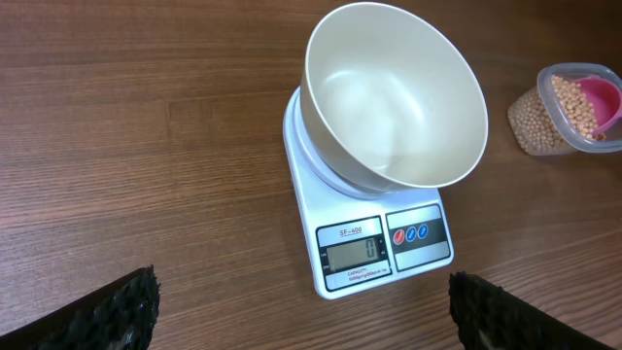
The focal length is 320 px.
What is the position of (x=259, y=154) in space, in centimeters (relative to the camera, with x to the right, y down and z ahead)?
(-4.9, -2.1, 30.2)

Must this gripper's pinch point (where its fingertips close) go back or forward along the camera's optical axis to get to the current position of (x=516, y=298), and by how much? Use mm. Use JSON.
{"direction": "back", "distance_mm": 20}

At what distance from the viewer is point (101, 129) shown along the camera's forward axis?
0.264 meters

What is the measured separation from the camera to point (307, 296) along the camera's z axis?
0.272 metres

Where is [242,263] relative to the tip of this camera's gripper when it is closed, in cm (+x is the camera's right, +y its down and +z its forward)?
(-5.7, 4.0, 16.9)

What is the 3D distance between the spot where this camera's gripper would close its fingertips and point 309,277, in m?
0.191

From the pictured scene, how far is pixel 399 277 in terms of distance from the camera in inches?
11.39

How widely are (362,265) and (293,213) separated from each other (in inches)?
3.08

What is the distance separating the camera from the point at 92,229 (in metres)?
0.238

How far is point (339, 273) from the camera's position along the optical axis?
0.884 ft

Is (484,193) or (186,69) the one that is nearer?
(186,69)

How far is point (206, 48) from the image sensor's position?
1.058 ft

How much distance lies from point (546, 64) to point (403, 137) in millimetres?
383

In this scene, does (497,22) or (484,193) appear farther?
(497,22)

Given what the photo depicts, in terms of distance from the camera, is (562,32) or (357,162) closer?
(357,162)

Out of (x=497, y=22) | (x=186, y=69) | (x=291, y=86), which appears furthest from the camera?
(x=497, y=22)

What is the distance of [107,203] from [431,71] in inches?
12.15

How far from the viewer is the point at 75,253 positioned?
0.230m

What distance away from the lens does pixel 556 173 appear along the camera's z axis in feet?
1.415

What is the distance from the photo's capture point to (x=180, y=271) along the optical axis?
9.75 inches

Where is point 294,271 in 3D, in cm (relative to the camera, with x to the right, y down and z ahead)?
(-1.5, 8.4, 27.6)

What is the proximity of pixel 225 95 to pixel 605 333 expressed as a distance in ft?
1.653

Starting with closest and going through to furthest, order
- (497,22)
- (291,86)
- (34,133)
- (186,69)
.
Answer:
(34,133), (186,69), (291,86), (497,22)

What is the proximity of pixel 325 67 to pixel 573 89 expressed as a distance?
1.076 ft

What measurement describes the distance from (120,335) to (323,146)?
0.176 meters

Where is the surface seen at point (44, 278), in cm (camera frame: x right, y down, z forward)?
(-18.8, 7.2, 22.0)

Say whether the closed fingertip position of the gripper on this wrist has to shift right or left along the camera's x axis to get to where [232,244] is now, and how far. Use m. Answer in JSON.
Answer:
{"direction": "left", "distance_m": 0.066}
